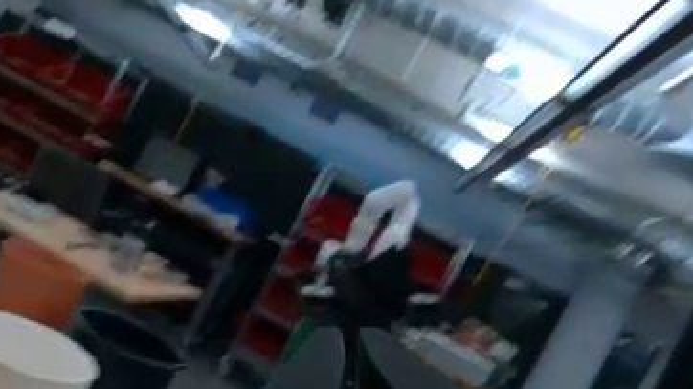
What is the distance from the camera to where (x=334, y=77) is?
13.943 ft

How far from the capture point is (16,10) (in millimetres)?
4290

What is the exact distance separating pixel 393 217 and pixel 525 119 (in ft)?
5.566

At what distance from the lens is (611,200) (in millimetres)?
4300

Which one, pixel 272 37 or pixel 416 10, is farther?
pixel 272 37

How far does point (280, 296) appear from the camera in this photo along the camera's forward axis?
440.7 cm

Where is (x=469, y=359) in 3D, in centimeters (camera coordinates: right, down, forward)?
(48.5, 65.3, 243.6)

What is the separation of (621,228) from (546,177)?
2.379ft

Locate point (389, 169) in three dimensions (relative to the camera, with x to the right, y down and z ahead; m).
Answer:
(0.299, -0.169, 4.523)

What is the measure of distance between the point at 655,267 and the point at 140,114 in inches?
152.10

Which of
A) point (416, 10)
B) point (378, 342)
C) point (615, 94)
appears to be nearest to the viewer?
point (378, 342)

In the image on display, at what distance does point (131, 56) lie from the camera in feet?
14.530

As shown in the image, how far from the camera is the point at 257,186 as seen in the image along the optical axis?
14.602ft

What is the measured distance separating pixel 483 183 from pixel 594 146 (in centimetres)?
80.5

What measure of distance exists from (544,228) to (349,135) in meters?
1.561

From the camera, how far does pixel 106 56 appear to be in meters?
4.405

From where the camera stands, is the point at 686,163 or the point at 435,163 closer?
the point at 686,163

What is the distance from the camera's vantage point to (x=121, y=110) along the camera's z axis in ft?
14.361

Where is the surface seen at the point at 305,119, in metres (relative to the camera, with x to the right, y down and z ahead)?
(-0.304, -0.526, 4.510)

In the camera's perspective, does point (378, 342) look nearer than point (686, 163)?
Yes

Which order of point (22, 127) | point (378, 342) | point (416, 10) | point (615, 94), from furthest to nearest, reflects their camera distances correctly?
point (22, 127), point (416, 10), point (615, 94), point (378, 342)

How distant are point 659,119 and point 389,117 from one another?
173.7cm

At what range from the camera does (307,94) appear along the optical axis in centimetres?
452.5
